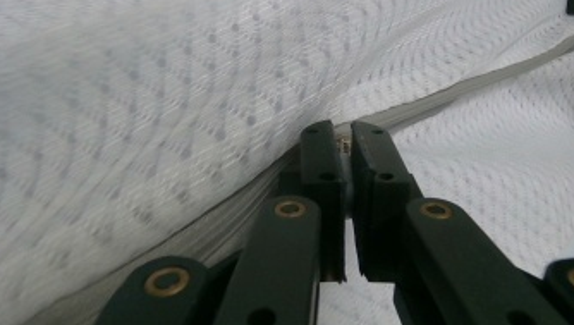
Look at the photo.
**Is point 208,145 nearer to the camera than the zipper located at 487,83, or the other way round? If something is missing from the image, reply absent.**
point 208,145

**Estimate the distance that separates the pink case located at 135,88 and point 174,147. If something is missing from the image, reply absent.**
absent

